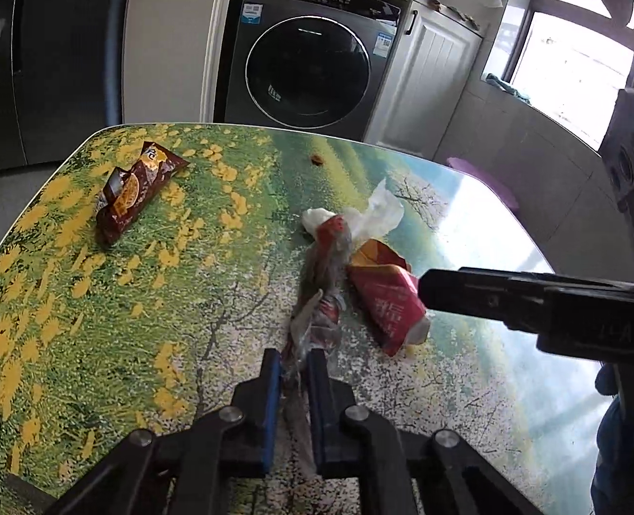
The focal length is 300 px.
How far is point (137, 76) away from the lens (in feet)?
2.490

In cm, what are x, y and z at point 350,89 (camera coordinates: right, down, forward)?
(14.4, -67.2, 103.9)

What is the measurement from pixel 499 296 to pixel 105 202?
23.2cm

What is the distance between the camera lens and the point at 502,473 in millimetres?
109

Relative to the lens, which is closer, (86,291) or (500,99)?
(86,291)

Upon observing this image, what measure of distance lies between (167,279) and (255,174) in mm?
136

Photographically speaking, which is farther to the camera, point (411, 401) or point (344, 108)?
point (344, 108)

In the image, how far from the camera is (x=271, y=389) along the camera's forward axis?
0.291 ft

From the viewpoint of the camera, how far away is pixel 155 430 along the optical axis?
0.309 ft

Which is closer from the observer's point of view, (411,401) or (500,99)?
(411,401)

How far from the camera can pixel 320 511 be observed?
8.7cm

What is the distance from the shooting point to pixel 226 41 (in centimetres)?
83.8

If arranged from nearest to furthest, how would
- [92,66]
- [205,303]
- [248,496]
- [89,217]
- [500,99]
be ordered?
[248,496], [205,303], [89,217], [92,66], [500,99]

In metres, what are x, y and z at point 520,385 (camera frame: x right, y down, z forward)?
(0.147, 0.086, 0.158)

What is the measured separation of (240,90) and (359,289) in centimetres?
107.7

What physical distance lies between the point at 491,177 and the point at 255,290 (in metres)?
1.100

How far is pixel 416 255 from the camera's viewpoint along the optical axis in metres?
0.225

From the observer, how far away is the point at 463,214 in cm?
31.1

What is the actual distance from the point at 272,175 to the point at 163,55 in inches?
36.31

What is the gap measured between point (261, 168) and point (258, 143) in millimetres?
60

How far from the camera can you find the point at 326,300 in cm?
14.3

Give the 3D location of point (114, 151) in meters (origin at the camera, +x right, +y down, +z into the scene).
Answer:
(-0.207, -0.116, 0.240)

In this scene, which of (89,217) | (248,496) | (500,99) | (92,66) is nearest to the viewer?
(248,496)
